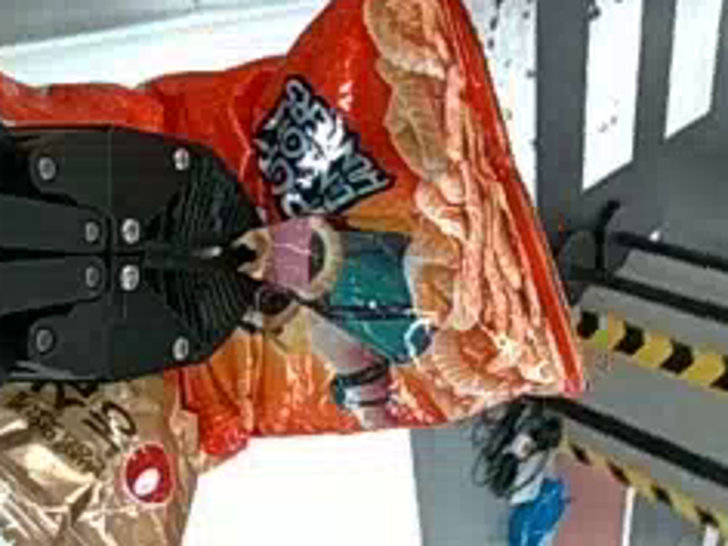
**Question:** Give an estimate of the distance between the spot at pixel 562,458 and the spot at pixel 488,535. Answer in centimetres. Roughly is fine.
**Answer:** 56 centimetres

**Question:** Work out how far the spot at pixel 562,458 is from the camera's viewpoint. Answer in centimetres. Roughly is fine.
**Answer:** 300 centimetres

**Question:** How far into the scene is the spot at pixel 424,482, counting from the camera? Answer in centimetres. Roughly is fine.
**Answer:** 221 centimetres

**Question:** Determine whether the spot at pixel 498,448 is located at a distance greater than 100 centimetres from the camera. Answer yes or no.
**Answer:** yes

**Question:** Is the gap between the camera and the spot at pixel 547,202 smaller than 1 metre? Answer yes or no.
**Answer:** no

